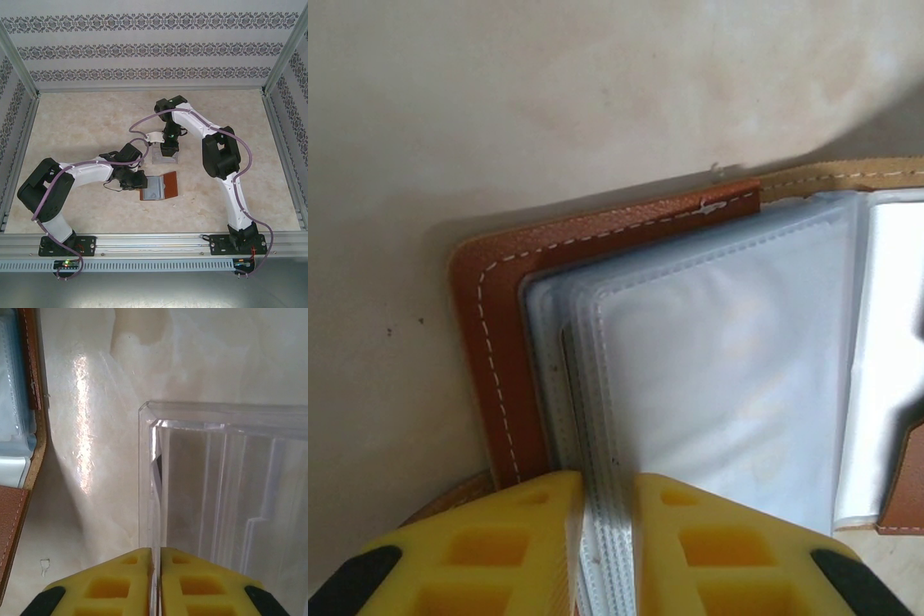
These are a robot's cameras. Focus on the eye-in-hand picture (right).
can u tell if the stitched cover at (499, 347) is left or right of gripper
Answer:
left
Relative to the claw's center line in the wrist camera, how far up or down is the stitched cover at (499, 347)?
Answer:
You need 3.3cm up.
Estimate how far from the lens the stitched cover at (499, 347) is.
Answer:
It's roughly 7.7cm from the lens.
